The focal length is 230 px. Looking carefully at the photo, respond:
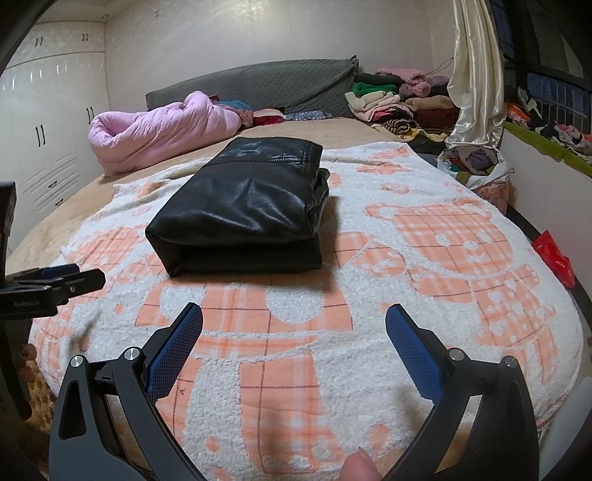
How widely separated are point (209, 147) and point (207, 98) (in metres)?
0.340

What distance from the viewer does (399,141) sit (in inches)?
53.80

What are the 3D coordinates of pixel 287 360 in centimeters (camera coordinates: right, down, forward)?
(-0.5, 9.6, 16.8)

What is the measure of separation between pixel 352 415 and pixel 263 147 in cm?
36.6

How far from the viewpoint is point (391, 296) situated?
20.8 cm

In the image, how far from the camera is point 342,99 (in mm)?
1734

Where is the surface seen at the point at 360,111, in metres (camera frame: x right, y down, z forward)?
(0.519, -1.024, 1.504)

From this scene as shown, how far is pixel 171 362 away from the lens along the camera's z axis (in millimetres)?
71

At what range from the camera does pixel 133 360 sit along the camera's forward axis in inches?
2.23

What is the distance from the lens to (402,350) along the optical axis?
0.275 feet

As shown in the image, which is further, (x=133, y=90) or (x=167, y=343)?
(x=133, y=90)

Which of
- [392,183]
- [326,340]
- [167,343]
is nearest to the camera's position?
[167,343]

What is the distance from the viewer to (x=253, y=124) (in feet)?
5.138

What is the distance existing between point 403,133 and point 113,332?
5.796 feet

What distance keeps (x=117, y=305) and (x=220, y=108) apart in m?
1.323

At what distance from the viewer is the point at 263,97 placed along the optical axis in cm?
177.4

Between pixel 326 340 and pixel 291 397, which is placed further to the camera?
pixel 326 340

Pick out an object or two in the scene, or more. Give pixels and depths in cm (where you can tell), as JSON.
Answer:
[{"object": "grey headboard", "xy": [259, 85], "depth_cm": 173.1}, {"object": "cream curtain", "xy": [477, 67]}, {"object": "red bag", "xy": [555, 255]}, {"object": "rolled pink quilt", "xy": [163, 130], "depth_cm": 89.7}]
